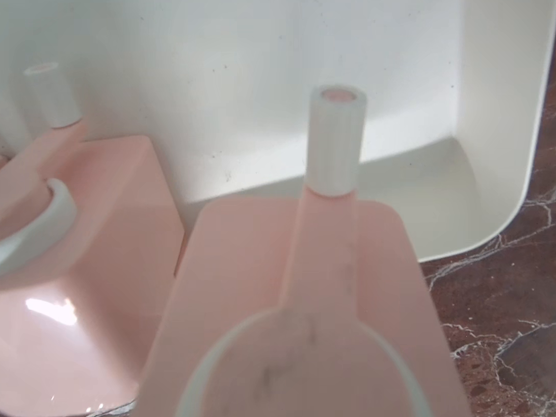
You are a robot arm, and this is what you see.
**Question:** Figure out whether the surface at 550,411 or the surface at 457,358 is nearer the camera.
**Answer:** The surface at 457,358 is closer to the camera.

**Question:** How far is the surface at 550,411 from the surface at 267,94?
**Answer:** That's roughly 0.401 m.

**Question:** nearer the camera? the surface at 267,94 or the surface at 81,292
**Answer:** The surface at 81,292 is closer.

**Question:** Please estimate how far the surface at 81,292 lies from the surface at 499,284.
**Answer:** Best guess: 0.244 m.

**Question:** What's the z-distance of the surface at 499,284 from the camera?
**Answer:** It's 0.231 m away.

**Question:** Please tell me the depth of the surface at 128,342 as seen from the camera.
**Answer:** Roughly 0.116 m from the viewpoint.

